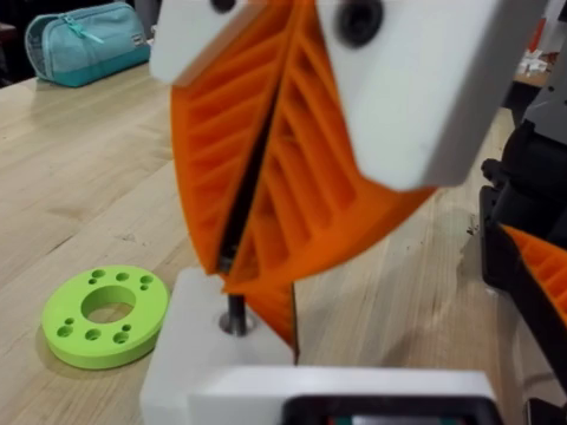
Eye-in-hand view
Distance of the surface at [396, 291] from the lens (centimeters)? 40.1 cm
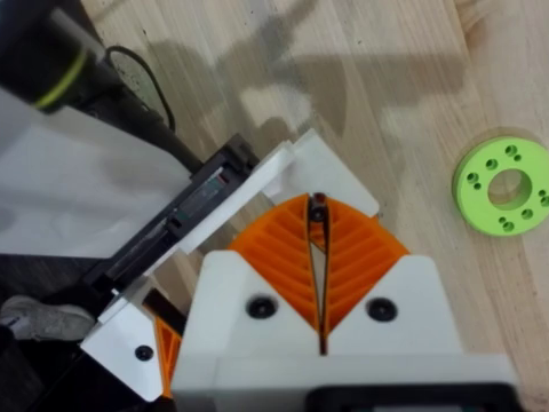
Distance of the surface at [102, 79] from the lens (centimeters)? 20.9 cm
